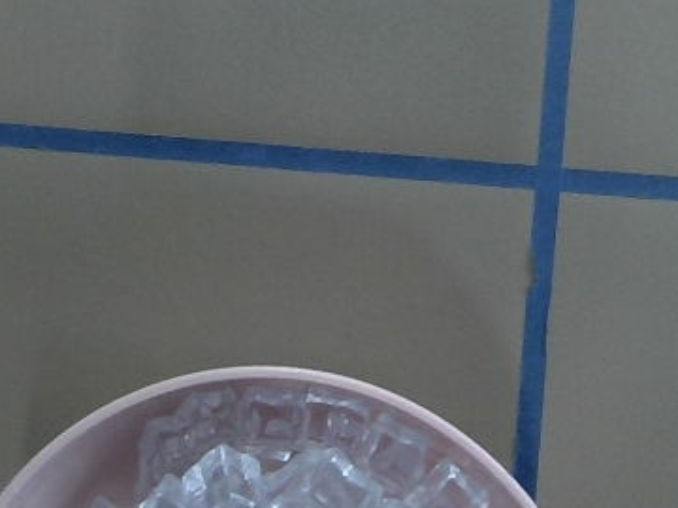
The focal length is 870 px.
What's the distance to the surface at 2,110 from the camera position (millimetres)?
356 millimetres
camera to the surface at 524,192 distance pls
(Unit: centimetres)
36.2 centimetres
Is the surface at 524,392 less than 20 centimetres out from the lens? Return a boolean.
false
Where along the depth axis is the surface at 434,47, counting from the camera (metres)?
0.360 metres
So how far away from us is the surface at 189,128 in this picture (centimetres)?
35.8 centimetres
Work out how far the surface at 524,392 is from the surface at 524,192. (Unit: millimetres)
82 millimetres
